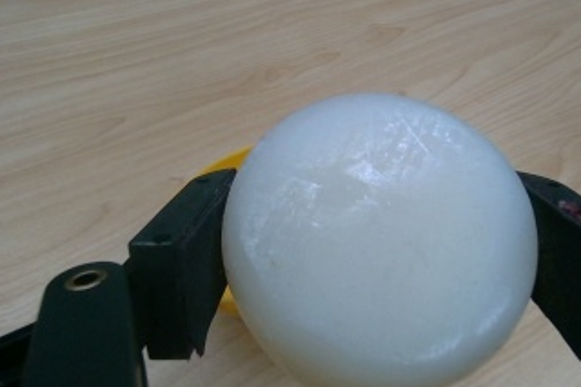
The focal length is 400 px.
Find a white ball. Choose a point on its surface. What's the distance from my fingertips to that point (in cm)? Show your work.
Where the fingertips would meet: at (366, 199), depth: about 11.4 cm
White ball: at (382, 253), depth: about 7.1 cm
Ahead = object depth - fingertip depth = 7.1 - 11.4 = -4.3 cm
Right of the fingertips: about -0.1 cm
Down from the fingertips: about 0.7 cm
Straight-line distance = sqrt(ahead^2 + right^2 + down^2) = sqrt((-4.3)^2 + (-0.1)^2 + 0.7^2) = 4.4 cm
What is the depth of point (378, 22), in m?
0.339
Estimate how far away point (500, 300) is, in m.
0.070
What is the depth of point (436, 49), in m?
0.326
